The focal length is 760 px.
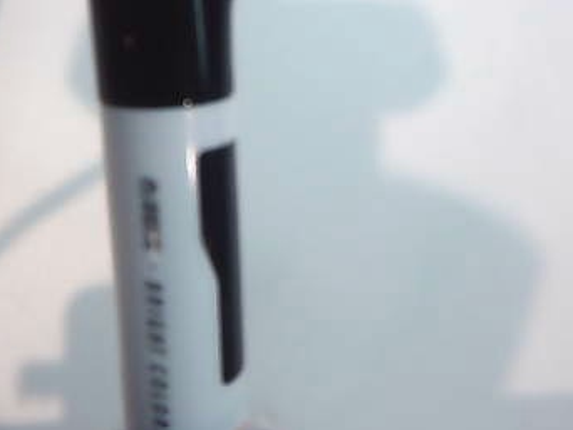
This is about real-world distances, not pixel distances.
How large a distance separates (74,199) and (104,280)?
0.020 m

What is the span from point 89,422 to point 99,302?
0.028 meters

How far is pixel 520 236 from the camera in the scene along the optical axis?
19.4 centimetres

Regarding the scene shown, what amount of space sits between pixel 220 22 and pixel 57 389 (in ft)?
0.439

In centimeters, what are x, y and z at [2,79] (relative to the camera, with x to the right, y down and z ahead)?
(-6.4, -3.1, 16.9)

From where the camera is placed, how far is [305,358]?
0.188 metres

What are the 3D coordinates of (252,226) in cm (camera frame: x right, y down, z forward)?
(-0.8, 0.3, 18.2)

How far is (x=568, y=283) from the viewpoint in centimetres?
19.7

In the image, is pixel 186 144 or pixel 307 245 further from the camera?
pixel 307 245

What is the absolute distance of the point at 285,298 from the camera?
0.186 metres

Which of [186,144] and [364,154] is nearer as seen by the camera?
[186,144]

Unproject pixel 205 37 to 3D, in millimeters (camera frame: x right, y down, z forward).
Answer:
(-7, -16, 66)

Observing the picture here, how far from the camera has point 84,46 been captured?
0.562ft

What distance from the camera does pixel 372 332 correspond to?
19.0 cm

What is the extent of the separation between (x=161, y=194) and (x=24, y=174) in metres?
0.114

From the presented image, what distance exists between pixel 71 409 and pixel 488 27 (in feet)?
0.444

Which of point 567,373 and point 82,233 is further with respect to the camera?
point 567,373

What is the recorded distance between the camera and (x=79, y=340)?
17.8 cm

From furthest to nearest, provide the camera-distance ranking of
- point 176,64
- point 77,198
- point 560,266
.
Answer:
point 560,266, point 77,198, point 176,64

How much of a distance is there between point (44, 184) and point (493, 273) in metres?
0.111

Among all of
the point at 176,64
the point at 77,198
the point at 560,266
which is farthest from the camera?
the point at 560,266

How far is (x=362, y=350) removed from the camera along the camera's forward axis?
0.190 meters

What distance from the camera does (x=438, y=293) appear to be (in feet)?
0.630
